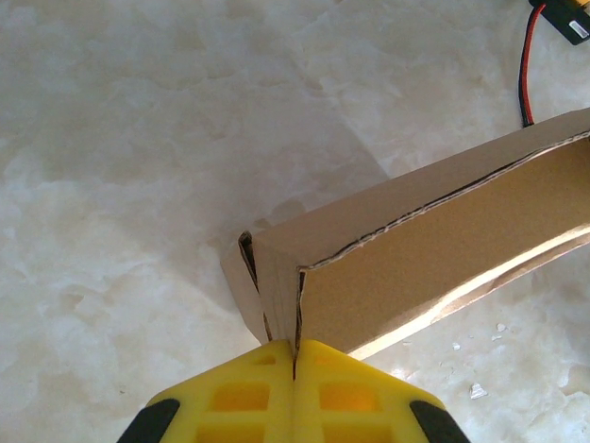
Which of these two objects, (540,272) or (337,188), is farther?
(540,272)

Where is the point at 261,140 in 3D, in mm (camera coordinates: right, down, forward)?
(-25, -60, 275)

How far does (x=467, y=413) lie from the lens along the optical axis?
0.992ft

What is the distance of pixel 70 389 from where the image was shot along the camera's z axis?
0.230 metres

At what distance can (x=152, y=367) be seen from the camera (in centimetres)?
24.3

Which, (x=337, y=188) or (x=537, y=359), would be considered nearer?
(x=337, y=188)

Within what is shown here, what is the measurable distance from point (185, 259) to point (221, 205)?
1.77 inches

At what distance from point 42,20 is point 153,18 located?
0.070 m

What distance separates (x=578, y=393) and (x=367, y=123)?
0.308 metres

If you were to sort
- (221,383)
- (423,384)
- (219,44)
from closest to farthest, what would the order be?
(221,383)
(219,44)
(423,384)

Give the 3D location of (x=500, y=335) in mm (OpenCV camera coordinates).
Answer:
(177, 98, 317)

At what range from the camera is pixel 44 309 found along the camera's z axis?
0.753ft

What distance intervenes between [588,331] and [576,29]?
282 mm

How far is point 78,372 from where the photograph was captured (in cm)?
23.2

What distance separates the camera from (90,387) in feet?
0.763

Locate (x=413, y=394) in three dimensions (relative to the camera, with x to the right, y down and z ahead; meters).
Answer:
(0.021, 0.031, 0.065)

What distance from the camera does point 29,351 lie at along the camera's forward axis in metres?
0.226

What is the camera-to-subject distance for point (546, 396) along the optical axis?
324 millimetres

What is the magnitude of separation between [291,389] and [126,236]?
211 millimetres

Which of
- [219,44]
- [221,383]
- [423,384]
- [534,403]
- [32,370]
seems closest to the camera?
[221,383]

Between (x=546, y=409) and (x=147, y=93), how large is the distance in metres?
0.416

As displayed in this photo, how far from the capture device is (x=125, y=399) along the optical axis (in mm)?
237

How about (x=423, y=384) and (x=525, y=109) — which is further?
(x=525, y=109)
